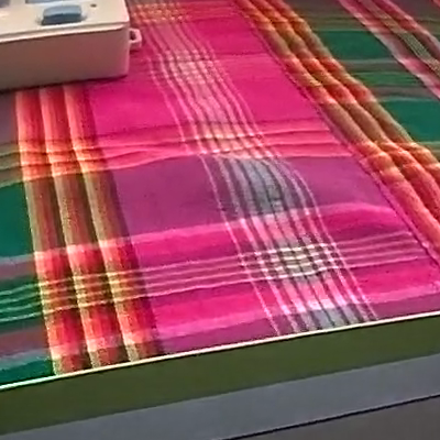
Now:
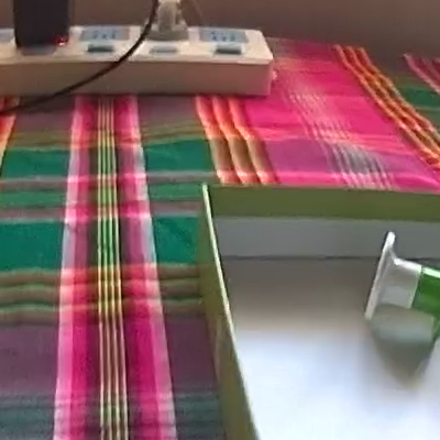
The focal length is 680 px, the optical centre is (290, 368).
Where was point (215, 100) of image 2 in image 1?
[44, 96]
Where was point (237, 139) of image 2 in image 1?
[70, 175]
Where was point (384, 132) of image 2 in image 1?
[303, 118]
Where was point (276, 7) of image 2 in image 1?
out of view
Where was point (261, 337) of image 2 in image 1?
out of view
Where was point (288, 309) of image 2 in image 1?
out of view
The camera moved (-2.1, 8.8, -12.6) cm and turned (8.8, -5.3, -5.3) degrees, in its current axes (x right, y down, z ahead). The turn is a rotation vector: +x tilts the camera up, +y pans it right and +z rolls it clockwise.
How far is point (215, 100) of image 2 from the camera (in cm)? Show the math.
Same point in image 1: (44, 96)
Lens distortion: too large to triangulate
Depth by eye ≈ 40.1 cm
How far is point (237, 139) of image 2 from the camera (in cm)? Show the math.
Same point in image 1: (70, 175)
Lens distortion: too large to triangulate
Depth by eye ≈ 35.9 cm
